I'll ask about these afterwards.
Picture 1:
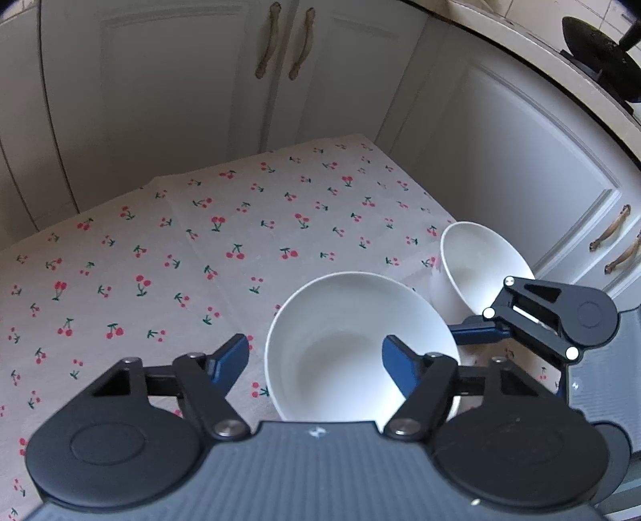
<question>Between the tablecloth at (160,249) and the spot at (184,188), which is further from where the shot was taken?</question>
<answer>the spot at (184,188)</answer>
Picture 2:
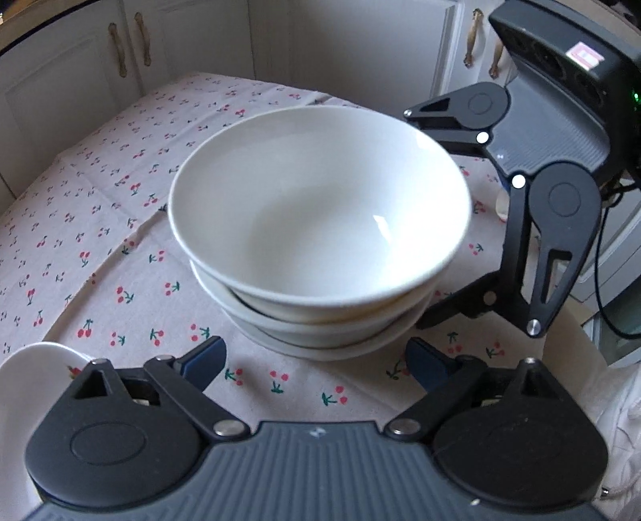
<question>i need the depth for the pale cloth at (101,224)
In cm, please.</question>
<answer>21.8cm</answer>
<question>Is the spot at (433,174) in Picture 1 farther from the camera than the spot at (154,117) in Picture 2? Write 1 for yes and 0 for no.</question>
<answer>1</answer>
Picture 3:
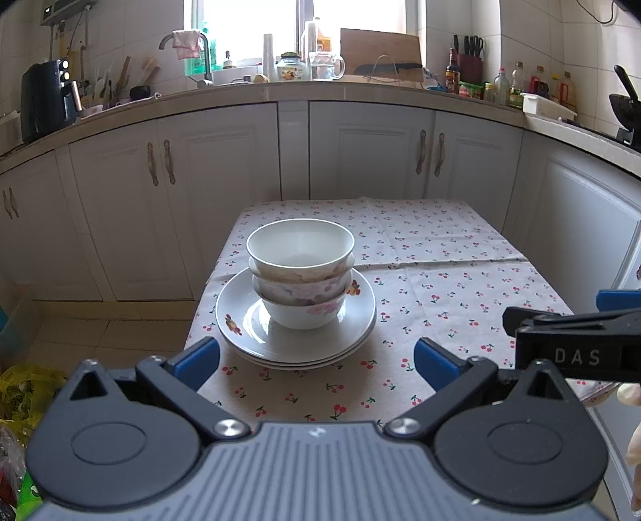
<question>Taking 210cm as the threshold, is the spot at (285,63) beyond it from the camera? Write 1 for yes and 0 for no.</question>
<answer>0</answer>
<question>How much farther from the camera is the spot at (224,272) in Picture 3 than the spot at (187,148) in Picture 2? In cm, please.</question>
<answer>18.4cm</answer>
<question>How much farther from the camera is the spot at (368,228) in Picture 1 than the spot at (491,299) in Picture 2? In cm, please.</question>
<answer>15.2cm</answer>
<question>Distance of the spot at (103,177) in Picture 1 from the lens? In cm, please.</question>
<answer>37.2cm</answer>
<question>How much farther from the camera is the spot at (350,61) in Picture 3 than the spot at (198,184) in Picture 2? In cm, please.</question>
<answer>87.7cm</answer>
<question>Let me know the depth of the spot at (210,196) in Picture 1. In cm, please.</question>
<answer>25.3cm</answer>
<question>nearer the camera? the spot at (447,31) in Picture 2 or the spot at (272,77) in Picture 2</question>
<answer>the spot at (447,31) in Picture 2</answer>
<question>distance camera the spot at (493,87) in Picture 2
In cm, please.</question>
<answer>13.9cm</answer>
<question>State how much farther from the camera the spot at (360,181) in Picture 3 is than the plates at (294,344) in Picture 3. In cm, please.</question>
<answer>58.3cm</answer>
